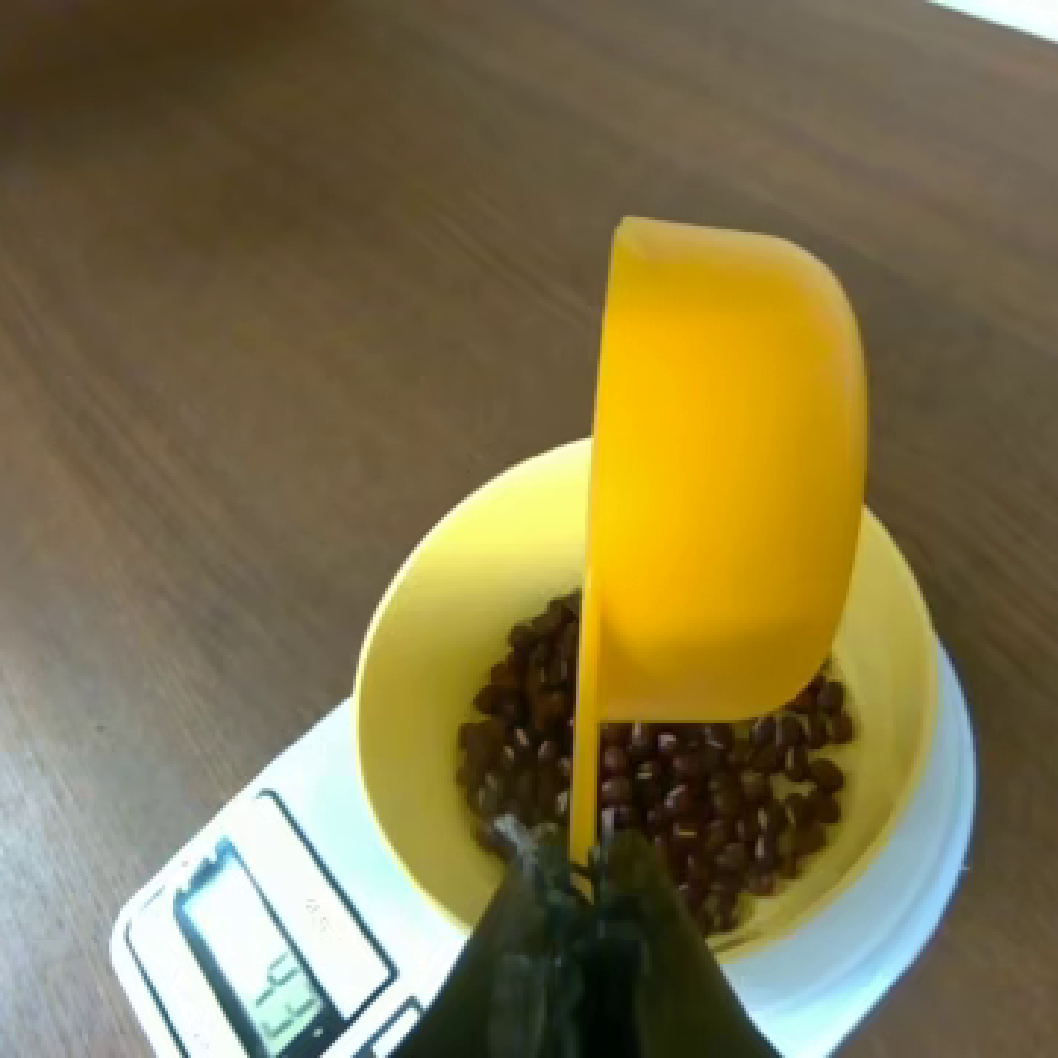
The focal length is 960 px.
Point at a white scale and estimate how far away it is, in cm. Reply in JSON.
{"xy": [286, 950], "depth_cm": 24.5}
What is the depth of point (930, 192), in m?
0.38
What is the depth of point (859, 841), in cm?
18.8
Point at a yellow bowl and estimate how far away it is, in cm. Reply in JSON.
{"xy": [495, 559], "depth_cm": 23.5}
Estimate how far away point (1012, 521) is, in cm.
29.1
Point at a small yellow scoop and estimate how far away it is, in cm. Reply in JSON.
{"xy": [730, 377], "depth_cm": 9.8}
